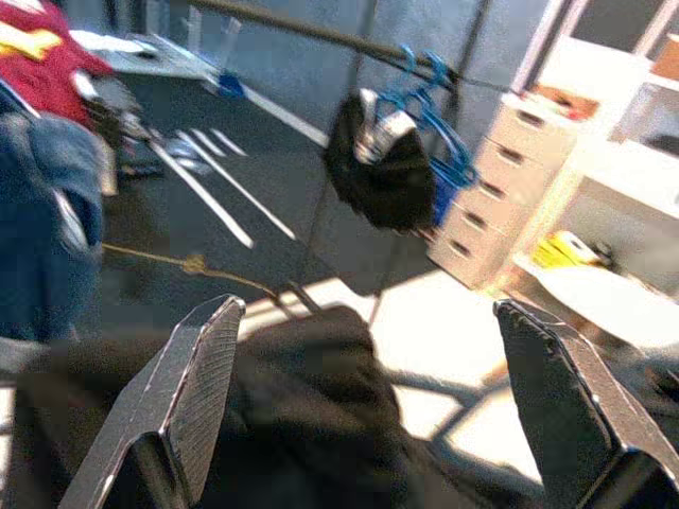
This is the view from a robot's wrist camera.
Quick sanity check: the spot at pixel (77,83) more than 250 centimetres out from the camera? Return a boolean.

False

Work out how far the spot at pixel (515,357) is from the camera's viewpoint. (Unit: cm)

Approximately 10.0 centimetres.

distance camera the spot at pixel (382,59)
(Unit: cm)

Roughly 75.9 centimetres.

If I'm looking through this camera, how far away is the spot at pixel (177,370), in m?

Depth: 0.076 metres.

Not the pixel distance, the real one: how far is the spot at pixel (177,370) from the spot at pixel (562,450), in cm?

It's about 7.1 centimetres.

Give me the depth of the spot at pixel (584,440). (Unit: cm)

The depth is 7.2 centimetres.

